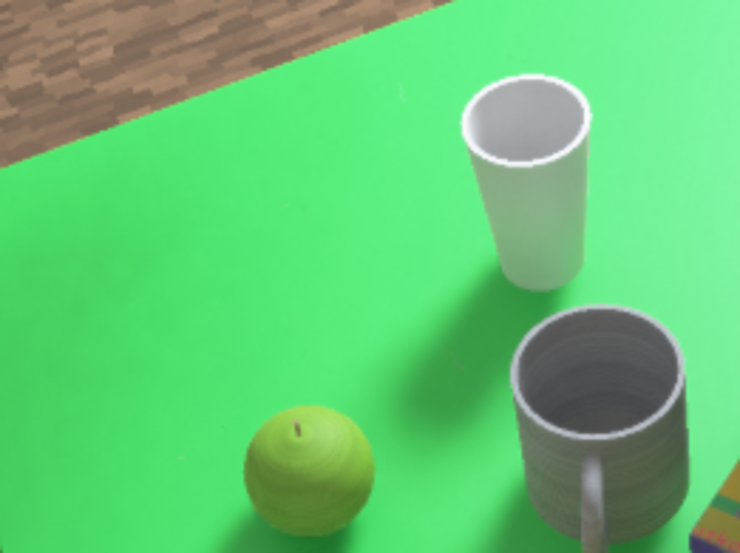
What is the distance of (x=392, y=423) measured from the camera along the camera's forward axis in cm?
113.4

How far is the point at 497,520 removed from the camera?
1084 mm

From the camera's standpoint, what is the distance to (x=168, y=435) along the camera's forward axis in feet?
3.773

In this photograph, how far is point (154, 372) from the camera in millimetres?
1180

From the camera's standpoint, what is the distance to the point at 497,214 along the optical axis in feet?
3.732

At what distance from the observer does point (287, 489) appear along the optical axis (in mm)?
1053

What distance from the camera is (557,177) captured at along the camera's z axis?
3.629ft

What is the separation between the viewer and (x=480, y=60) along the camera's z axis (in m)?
1.307
